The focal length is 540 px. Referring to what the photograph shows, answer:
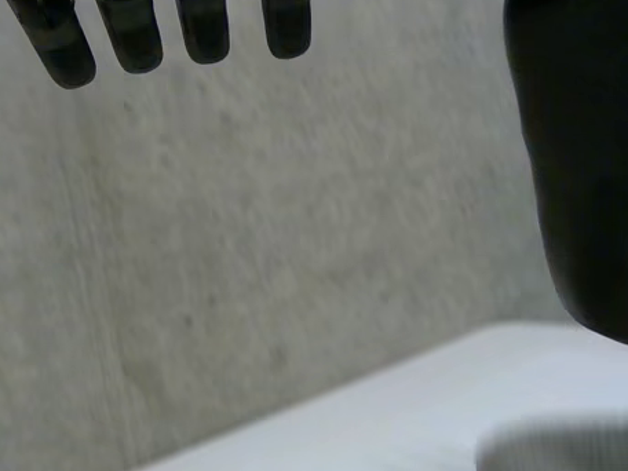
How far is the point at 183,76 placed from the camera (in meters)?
0.69

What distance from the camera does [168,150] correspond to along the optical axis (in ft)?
2.22

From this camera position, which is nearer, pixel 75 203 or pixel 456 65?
pixel 75 203

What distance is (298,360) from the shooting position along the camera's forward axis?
751 mm

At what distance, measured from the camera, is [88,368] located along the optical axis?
606 mm

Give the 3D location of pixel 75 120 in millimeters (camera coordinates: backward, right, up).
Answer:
(-619, -278, 134)

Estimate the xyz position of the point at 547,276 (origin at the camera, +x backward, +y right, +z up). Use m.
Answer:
(-1.059, 0.453, -0.079)

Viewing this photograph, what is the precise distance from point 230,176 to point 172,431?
1.076ft

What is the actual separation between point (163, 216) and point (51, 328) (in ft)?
0.59

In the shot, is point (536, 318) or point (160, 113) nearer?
point (160, 113)

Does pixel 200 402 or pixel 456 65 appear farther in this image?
pixel 456 65

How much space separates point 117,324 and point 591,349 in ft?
2.02

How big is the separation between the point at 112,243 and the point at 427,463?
1.376 feet

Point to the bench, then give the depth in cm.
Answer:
[316,470], 54.8 cm

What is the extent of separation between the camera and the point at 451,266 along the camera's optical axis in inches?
36.33

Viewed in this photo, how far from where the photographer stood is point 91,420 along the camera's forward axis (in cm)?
60.3

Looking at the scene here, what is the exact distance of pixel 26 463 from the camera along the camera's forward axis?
565mm

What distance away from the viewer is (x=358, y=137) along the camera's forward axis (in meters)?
0.84
